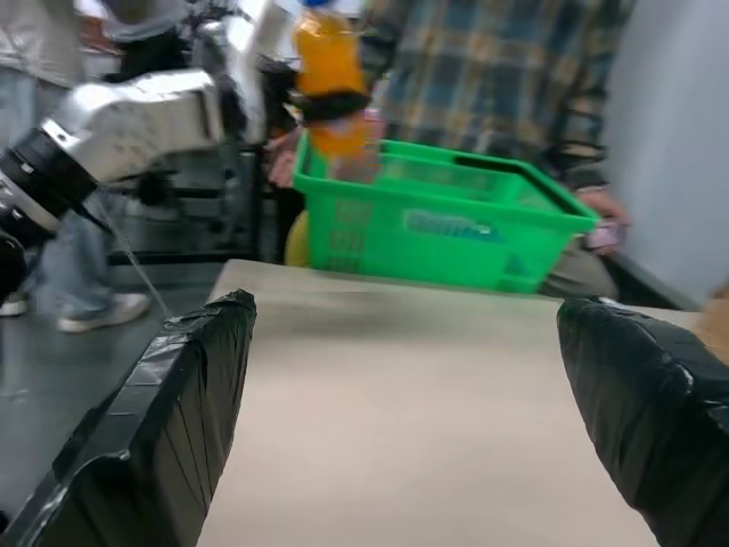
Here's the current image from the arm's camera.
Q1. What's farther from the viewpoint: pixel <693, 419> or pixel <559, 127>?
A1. Pixel <559, 127> is more distant.

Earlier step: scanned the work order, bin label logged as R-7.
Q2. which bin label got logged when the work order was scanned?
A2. R-7

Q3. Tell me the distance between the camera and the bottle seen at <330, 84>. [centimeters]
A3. The camera is 36.8 centimetres from the bottle seen at <330, 84>.

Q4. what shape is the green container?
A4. It's roughly rectangular with an open top and sloping sides.

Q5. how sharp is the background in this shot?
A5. The background is blurry and out of focus.

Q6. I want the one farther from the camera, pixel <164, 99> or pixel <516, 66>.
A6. I'd go with pixel <516, 66>.

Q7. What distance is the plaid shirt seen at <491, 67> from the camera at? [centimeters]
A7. Depth: 86.4 centimetres.

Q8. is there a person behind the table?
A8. Yes, there is.

